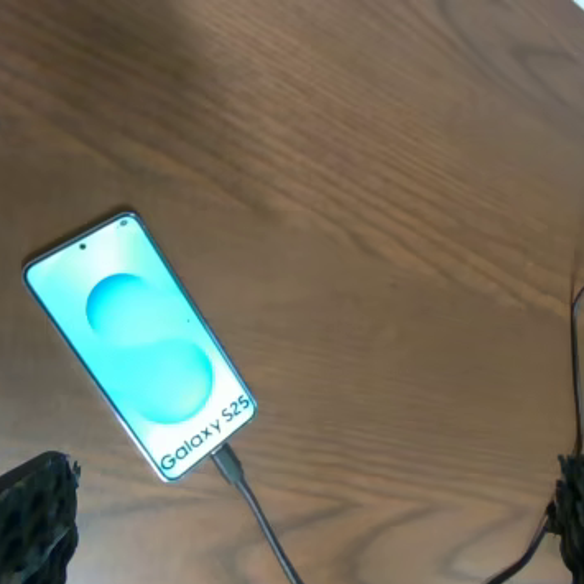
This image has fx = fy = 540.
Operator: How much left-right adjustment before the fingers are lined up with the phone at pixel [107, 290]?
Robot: Just about 114 millimetres left.
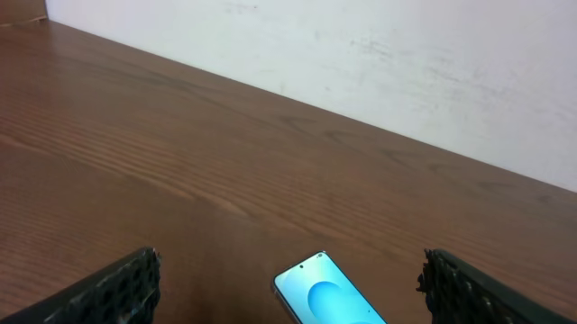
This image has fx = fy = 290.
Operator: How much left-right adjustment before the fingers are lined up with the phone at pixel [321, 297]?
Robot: Just about 27 millimetres right.
